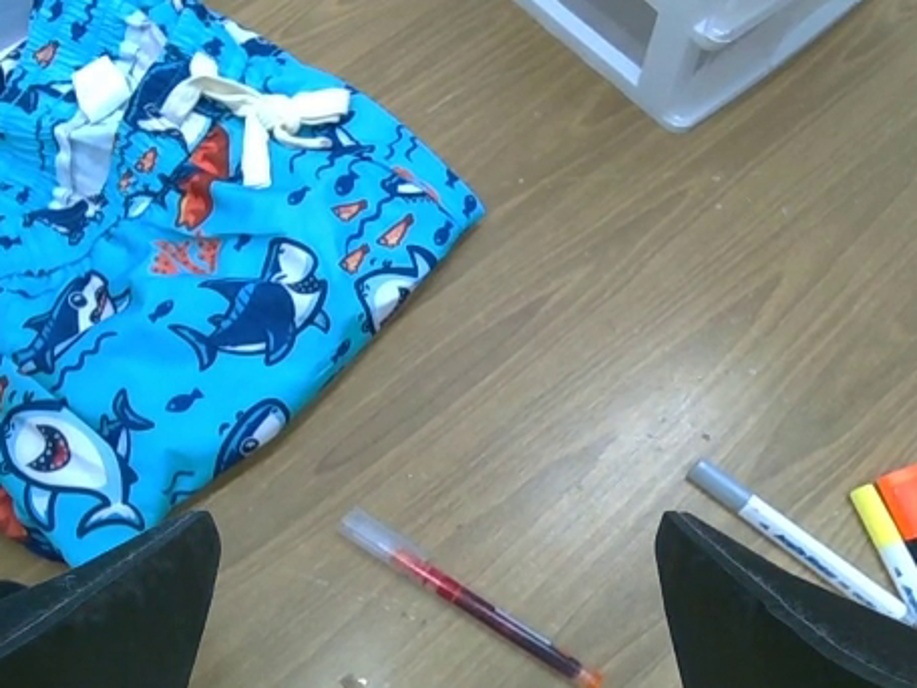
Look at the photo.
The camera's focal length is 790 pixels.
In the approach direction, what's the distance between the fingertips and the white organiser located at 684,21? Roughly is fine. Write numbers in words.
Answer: three hundred forty millimetres
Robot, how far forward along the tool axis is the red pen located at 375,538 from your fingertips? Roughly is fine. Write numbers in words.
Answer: one hundred twenty-two millimetres
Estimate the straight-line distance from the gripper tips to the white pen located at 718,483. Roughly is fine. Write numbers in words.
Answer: two hundred seventy-one millimetres
